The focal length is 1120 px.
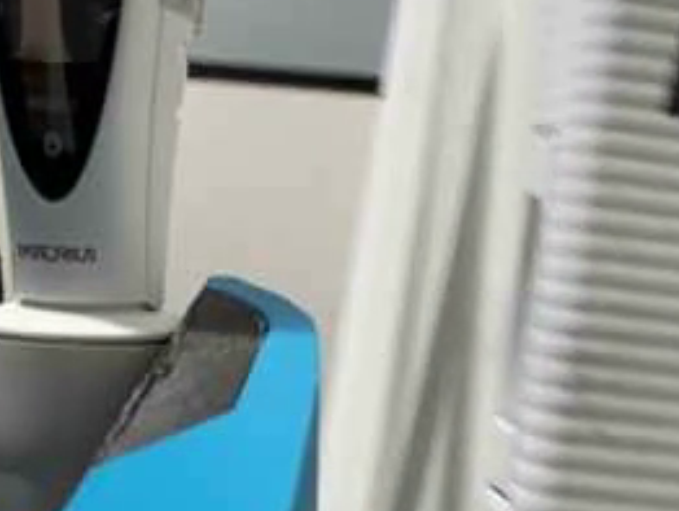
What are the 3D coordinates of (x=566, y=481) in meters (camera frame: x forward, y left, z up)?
(0.319, -0.064, -0.064)

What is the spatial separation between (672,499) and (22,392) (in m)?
0.239

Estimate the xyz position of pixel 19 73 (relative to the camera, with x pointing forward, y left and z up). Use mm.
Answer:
(125, 35, 20)

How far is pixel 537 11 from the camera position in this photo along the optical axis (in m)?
0.368

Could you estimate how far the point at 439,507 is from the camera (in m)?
0.417

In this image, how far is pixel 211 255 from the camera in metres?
1.116

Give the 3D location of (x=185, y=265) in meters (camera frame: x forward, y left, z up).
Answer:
(1.123, 0.151, -0.010)

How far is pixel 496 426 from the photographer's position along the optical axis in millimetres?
353

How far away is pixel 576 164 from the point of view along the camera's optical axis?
0.322 m

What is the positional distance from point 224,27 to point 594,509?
0.709 ft

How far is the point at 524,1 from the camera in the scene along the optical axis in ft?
1.282

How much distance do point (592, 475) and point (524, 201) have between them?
0.288 feet

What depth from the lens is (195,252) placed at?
3.677ft

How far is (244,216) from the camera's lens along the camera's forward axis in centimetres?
110.7

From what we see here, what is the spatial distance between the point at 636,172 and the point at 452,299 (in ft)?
0.410

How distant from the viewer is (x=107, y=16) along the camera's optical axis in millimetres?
123
